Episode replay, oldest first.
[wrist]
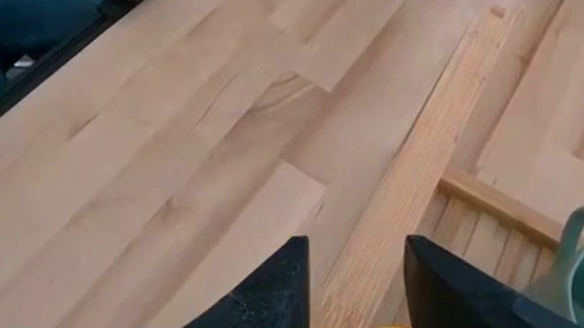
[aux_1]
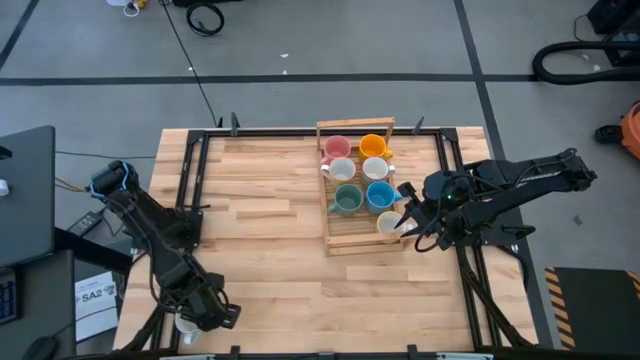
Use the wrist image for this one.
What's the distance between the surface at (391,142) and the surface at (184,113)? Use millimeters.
About 172 millimetres.
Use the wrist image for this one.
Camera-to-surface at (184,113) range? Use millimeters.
About 385 millimetres.
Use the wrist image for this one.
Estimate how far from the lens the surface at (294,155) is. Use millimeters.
About 377 millimetres.
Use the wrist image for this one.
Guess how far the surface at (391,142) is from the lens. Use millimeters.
About 391 millimetres.
